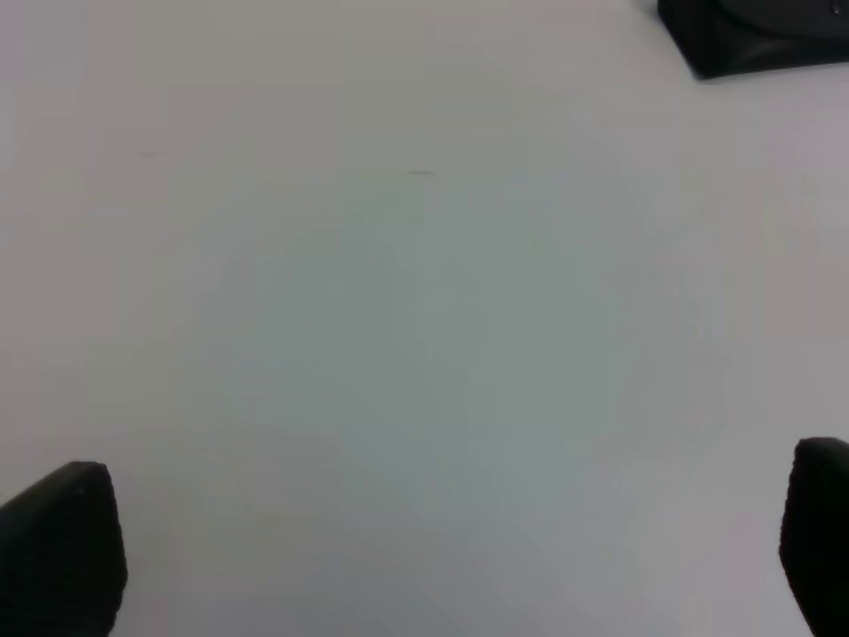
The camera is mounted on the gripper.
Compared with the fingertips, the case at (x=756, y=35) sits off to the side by 188 mm right.
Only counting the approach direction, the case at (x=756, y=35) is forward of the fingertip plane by 391 mm.
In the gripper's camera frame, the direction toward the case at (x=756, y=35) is up.
